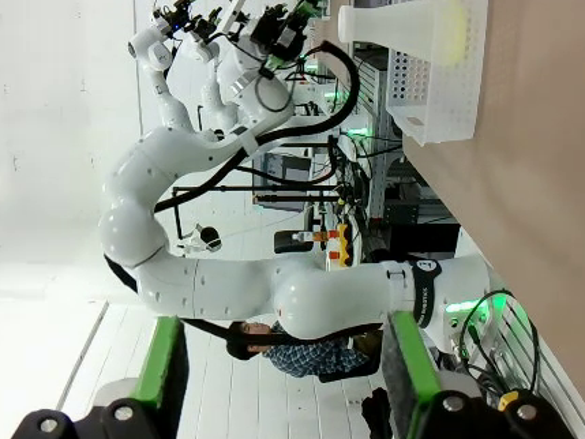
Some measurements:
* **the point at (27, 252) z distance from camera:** 162.8 inches.
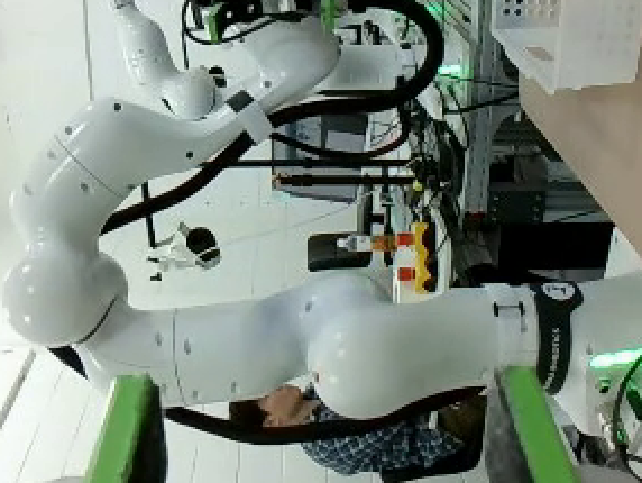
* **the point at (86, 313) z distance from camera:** 31.8 inches.
